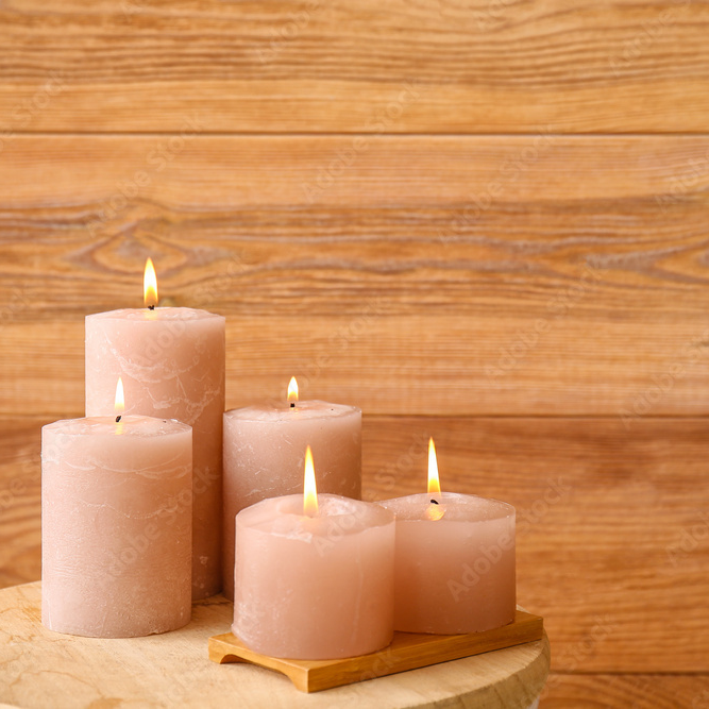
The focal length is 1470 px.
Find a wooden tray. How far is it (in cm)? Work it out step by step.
Position in the image: (383, 658)
Opposite edges: (214, 661), (542, 636)
Size in the image = √((542 − 214)² + (661 − 636)²) = 329 px
Real size ≈ 14.7 cm
Distance from the camera = focal length × real size / size in the image = 1470 × 14.7 / 329 = 65.7 cm
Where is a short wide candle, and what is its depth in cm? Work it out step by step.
Position in the image: (116, 526)
Opposite edges: (114, 416), (114, 637)
Size in the image = 637 − 416 = 221 px
Real size ≈ 10.3 cm
Distance from the camera = focal length × real size / size in the image = 1470 × 10.3 / 221 = 68.5 cm
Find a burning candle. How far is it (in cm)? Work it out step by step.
Position in the image: (175, 392)
Opposite edges: (150, 258), (220, 590)
Size in the image = √((220 − 150)² + (590 − 258)²) = 339 px
Real size ≈ 16.8 cm
Distance from the camera = focal length × real size / size in the image = 1470 × 16.8 / 339 = 72.8 cm
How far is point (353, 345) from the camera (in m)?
1.088
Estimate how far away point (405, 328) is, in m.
1.086
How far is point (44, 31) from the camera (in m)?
1.058
